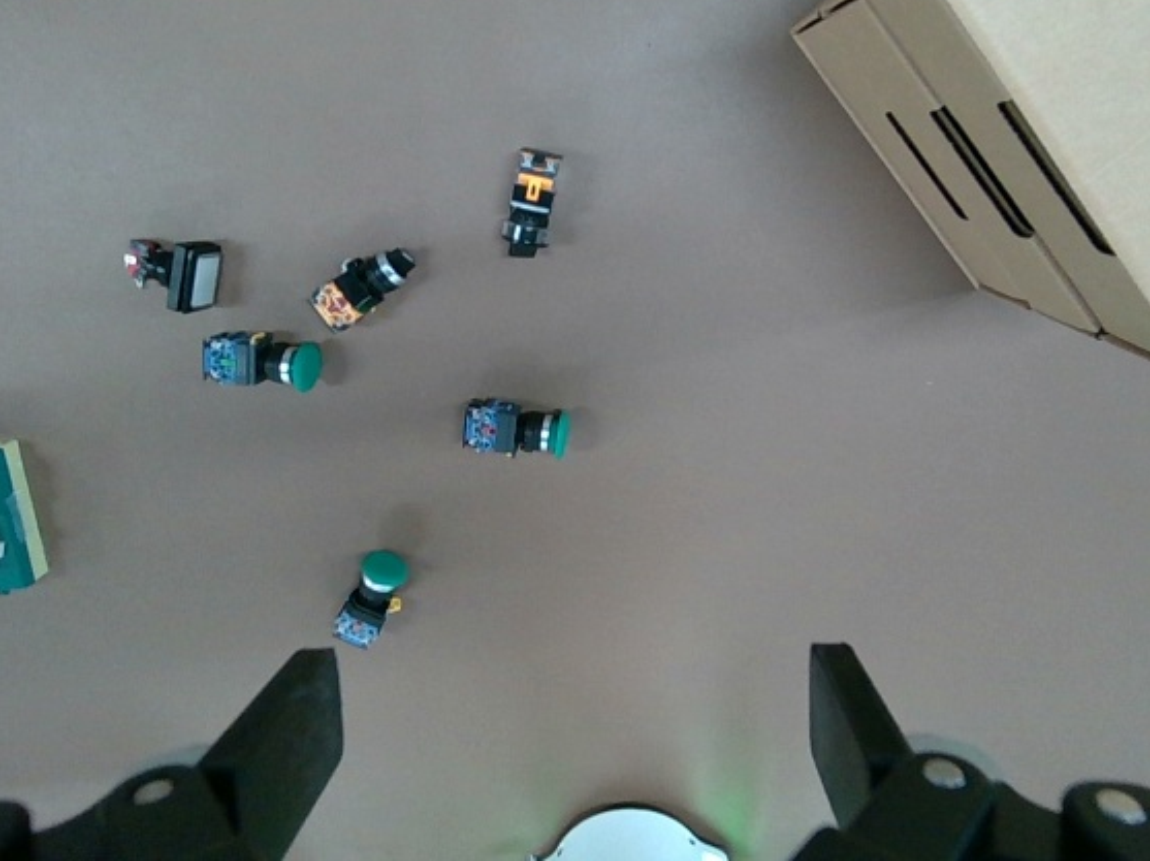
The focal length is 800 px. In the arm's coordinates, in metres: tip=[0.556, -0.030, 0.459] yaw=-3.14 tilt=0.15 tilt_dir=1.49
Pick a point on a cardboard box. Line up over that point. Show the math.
Cardboard box: pixel (1058, 56)
Going straight down, the gripper lands at: (615, 288)
Error right in the picture ~ 0.191 m
Error up in the picture ~ 0.138 m
Picture right, in the arm's axes = (cos(yaw), sin(yaw)) = (cos(-3.14), sin(-3.14)) = (-1.000, -0.002)
Picture up, in the arm's axes = (-sin(yaw), cos(yaw)) = (0.002, -1.000)
Move = error right * picture right + error up * picture up = 0.191 * (-1.000, -0.002) + 0.138 * (0.002, -1.000) = (-0.191, -0.138) m
Target = tip + move = (0.556, -0.030) + (-0.191, -0.138) = (0.365, -0.168) m
Length of the move = sqrt((-0.191)**2 + (-0.138)**2) = 0.236 m
Lined up already (within 0.02 m)? 0.236 >= 0.02, so no
